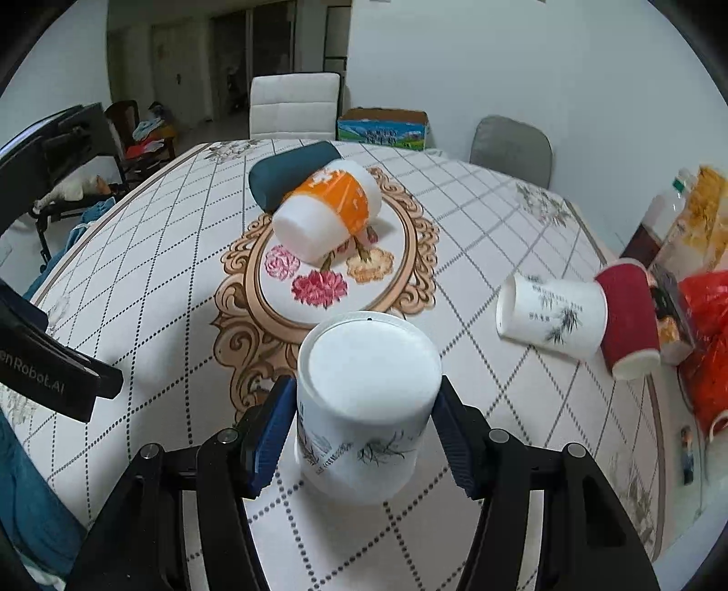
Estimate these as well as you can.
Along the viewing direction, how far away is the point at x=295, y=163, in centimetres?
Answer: 31.9
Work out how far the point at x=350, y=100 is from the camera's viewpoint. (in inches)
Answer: 33.5
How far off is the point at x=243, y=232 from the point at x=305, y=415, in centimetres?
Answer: 28.5
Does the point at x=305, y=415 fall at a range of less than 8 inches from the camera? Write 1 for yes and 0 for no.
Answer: 1
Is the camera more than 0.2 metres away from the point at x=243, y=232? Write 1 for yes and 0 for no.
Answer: 1
